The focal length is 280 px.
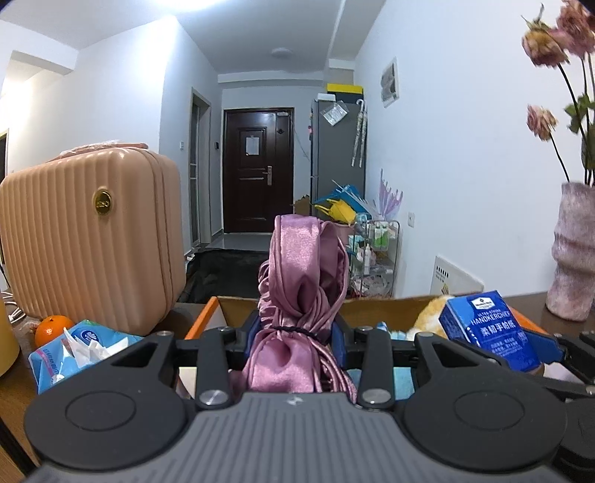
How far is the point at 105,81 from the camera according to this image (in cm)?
199.5

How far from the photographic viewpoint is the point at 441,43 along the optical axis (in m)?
0.994

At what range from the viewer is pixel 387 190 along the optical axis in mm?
2095

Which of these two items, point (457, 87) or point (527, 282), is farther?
point (457, 87)

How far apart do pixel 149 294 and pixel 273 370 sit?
250mm

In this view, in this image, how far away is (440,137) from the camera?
1.220m

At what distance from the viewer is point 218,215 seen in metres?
4.482

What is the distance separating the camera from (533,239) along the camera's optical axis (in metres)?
0.640

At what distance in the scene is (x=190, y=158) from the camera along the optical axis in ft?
10.560

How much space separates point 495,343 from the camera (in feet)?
0.444

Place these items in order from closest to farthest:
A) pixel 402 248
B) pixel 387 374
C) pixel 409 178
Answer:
pixel 387 374 → pixel 409 178 → pixel 402 248

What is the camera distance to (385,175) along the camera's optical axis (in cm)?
216.2

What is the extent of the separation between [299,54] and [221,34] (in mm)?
1154

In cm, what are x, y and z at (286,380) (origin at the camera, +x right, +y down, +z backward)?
(-0.3, 4.9, -9.5)

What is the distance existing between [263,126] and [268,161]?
23.37 inches

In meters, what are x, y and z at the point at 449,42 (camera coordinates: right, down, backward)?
(0.749, -1.008, -0.926)

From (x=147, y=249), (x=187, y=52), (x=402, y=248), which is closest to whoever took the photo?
(x=147, y=249)

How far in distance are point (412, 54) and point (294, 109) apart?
3106 mm

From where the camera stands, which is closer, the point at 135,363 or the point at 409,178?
the point at 135,363

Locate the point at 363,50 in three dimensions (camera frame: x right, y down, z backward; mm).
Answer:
(743, -2199, -2453)

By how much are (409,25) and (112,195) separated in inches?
78.83

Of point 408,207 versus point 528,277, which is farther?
point 408,207

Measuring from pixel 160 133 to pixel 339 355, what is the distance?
2.719 m
